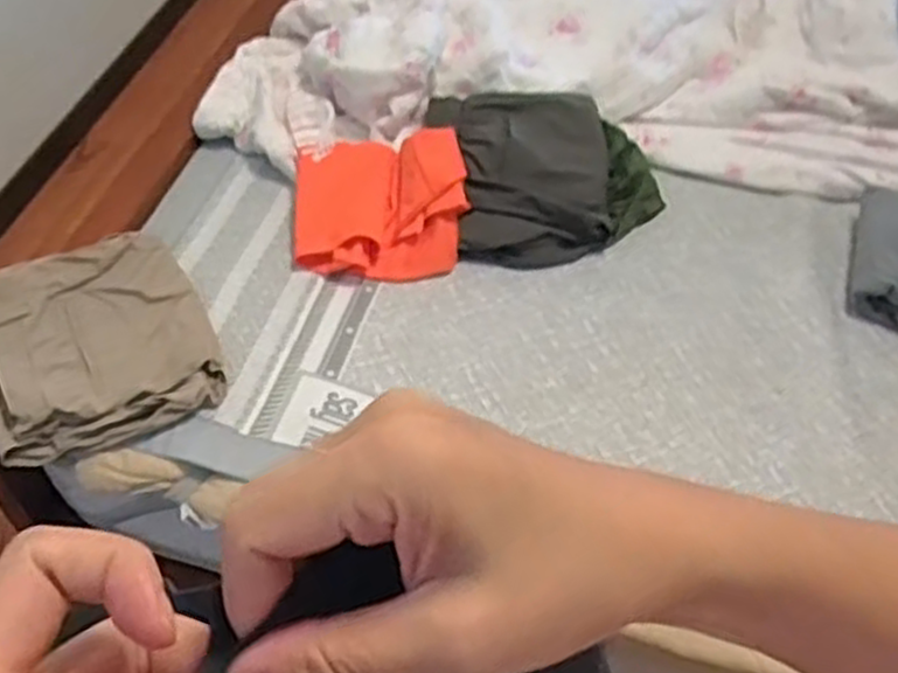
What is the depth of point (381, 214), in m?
1.19
